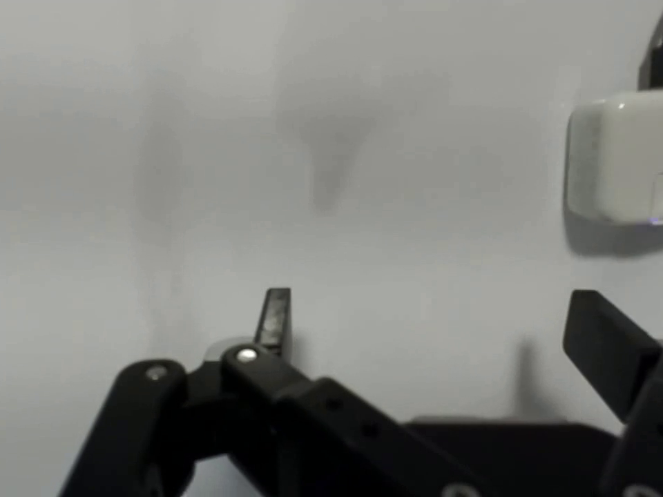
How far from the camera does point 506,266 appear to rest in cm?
21.0

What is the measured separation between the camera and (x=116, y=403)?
9.8cm

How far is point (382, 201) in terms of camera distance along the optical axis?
202 millimetres

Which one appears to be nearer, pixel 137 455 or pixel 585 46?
pixel 137 455

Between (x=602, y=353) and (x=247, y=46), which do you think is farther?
(x=247, y=46)

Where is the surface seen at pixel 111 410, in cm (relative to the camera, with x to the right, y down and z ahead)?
(-4.1, 3.1, 9.6)

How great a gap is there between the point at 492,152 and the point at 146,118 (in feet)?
0.439

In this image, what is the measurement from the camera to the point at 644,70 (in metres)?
0.196

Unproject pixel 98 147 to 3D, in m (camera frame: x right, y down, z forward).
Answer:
(-0.088, -0.038, 0.193)

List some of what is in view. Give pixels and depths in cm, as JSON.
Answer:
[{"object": "charger block", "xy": [655, 159], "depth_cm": 17.5}]

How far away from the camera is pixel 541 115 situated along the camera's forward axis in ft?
0.651

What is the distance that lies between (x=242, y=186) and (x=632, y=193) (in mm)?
143

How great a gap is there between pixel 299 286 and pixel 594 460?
137 mm

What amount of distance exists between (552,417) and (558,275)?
6.5cm

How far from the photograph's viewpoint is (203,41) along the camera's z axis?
0.616ft

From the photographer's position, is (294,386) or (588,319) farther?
(588,319)

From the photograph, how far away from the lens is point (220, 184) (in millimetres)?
198

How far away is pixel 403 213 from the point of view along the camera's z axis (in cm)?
20.4
